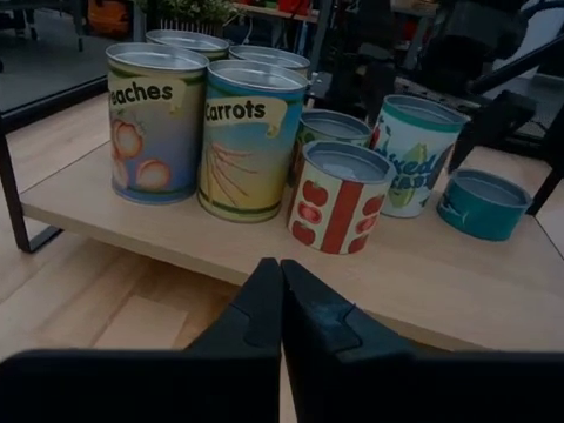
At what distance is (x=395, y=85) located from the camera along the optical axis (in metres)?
0.403

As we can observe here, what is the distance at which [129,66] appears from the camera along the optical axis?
0.226m

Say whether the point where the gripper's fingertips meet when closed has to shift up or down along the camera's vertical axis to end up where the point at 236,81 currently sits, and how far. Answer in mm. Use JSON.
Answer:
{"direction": "up", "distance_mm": 99}

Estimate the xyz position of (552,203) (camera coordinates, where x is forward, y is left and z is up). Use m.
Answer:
(0.538, -0.362, 0.010)

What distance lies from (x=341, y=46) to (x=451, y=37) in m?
0.304

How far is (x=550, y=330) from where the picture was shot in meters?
0.255

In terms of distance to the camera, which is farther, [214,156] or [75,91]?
[75,91]

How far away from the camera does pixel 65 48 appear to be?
349.8 cm

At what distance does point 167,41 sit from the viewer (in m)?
0.302

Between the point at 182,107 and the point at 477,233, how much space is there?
0.261 m

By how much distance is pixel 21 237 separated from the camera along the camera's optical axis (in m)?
0.267

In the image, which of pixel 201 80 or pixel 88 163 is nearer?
pixel 201 80

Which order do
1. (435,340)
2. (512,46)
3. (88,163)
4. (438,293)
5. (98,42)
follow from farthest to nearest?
(98,42) → (512,46) → (88,163) → (438,293) → (435,340)

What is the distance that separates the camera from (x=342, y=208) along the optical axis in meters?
0.249

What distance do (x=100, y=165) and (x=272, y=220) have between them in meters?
0.155

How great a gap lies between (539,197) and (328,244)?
0.807 ft

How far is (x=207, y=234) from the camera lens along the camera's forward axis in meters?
0.264

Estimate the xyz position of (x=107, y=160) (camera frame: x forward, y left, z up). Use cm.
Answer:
(32.0, 15.2, 4.5)

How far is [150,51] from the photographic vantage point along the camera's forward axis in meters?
0.267

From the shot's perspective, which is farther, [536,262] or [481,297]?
[536,262]

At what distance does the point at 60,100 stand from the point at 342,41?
44.6 centimetres

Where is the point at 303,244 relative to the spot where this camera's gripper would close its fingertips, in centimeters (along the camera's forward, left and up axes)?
(16.7, -1.4, -0.4)

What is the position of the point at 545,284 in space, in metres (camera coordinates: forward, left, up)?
(0.297, -0.195, -0.055)

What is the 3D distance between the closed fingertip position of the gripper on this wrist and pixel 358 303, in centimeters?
14.3

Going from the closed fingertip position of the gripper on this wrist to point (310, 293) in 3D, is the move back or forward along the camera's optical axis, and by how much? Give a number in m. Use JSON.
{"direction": "back", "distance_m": 0.027}

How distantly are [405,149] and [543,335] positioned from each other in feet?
0.508

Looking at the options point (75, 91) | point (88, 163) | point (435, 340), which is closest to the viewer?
point (435, 340)
